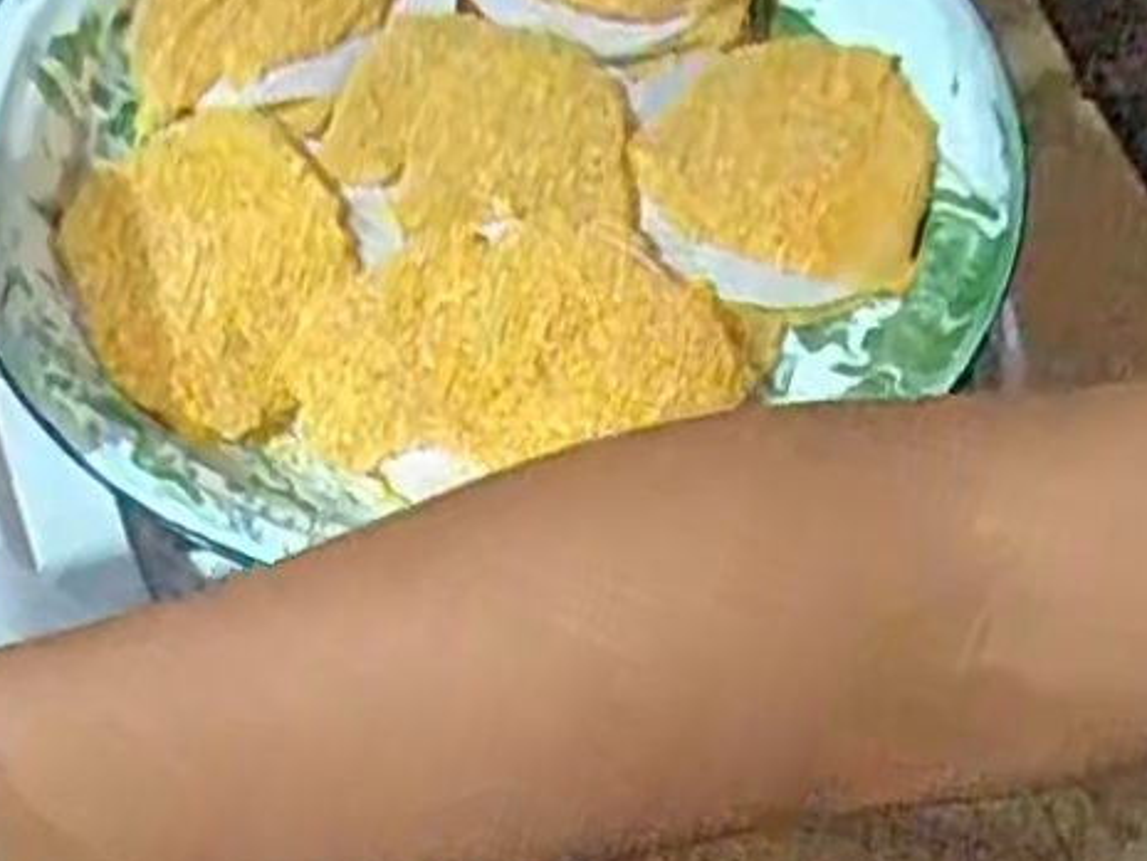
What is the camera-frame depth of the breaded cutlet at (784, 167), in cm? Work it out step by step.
Edge pixels: (630, 157), (937, 157)
Actual size across the line of sight ~ 11.5 cm
Size in pixels = 937 - 630 = 307 px
Focal length ~ 1470 px
Depth = focal length * actual size / size in pixels = 1470 * 11.5 / 307 = 55.1 cm
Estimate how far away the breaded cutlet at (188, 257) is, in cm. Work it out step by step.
Edge pixels: (209, 111), (211, 445)
Actual size across the line of sight ~ 12.0 cm
Size in pixels = sqrt((211 - 209)**2 + (445 - 111)**2) = 334 px
Depth = focal length * actual size / size in pixels = 1470 * 12.0 / 334 = 52.8 cm
